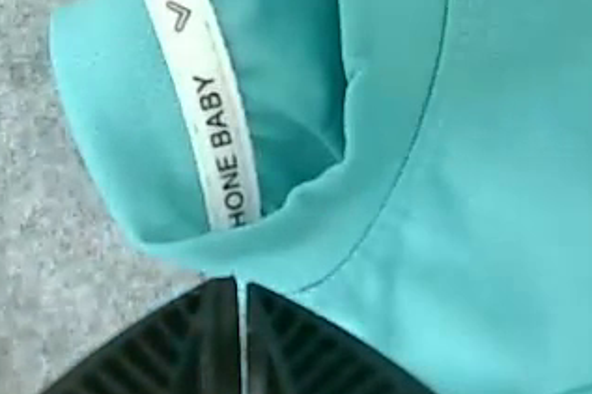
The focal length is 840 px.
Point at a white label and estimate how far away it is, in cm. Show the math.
Location: (202, 94)
Edges: (176, 93), (234, 76)
Apparent size = sqrt((234 - 176)^2 + (93 - 76)^2) = 60 px
Actual size ≈ 1.1 cm
Distance = focal length * actual size / apparent size = 840 * 1.1 / 60 = 15.4 cm
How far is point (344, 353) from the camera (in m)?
0.112
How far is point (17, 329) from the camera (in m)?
0.182
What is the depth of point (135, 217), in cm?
15.4
